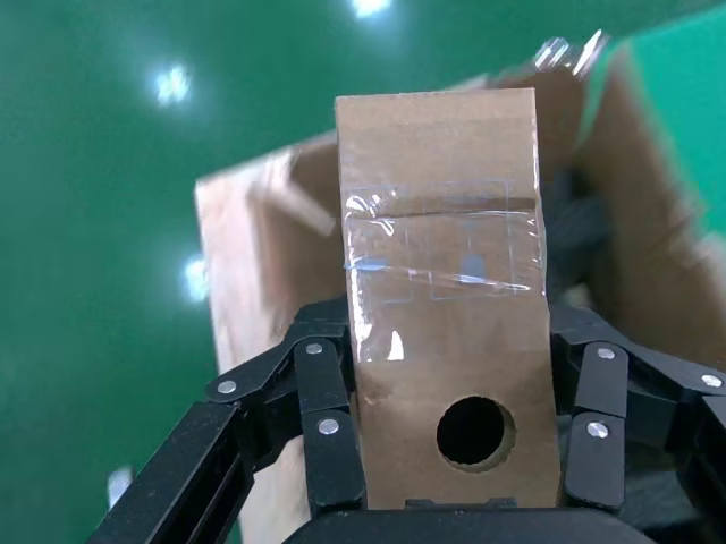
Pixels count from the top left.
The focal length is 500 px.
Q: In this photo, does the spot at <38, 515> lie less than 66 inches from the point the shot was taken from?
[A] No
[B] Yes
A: [B]
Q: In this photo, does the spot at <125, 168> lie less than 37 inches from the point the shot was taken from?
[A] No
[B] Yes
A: [B]
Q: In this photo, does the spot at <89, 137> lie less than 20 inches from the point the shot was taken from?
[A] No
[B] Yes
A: [A]
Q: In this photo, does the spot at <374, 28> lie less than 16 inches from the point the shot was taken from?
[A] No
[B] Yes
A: [A]
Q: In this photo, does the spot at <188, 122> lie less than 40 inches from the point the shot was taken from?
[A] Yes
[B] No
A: [A]
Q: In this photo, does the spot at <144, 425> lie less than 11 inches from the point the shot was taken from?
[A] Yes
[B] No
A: [B]
